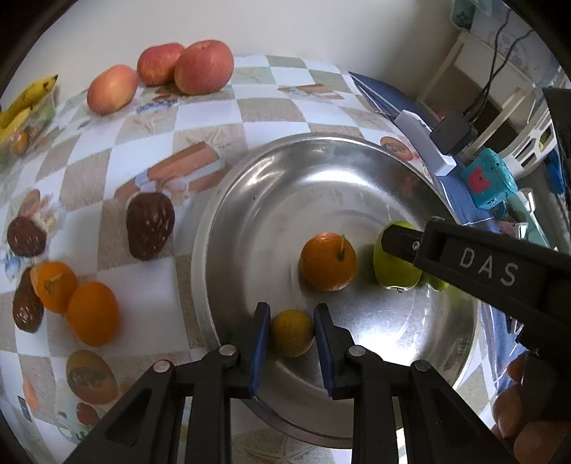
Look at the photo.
> what is distance of the steel bowl to the camera
No need to be exact.
172 millimetres
> what is distance of the orange at pixel <328, 261> to the camera
No need to be exact.
127 millimetres
> what is distance of the small yellow fruit at pixel <292, 326> to the camera
No need to be exact.
108 millimetres
